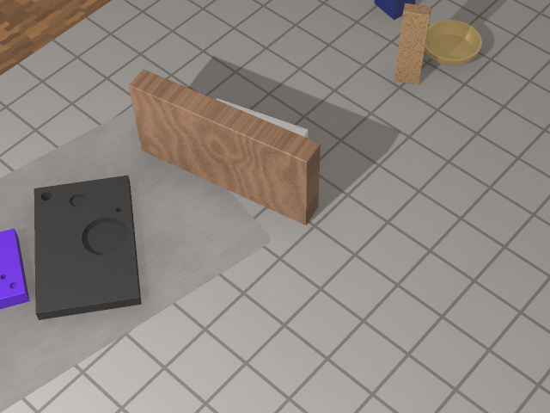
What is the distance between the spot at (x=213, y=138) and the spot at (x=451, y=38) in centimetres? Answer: 36.3
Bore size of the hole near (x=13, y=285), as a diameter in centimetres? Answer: 0.8
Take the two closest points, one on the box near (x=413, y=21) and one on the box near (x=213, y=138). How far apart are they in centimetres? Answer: 20.8
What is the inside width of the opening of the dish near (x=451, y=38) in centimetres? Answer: 6.5
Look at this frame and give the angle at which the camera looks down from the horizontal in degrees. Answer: 54
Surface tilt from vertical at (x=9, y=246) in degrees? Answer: 90
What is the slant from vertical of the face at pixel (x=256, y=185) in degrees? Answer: 0
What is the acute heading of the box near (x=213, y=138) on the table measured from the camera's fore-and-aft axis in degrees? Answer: 59
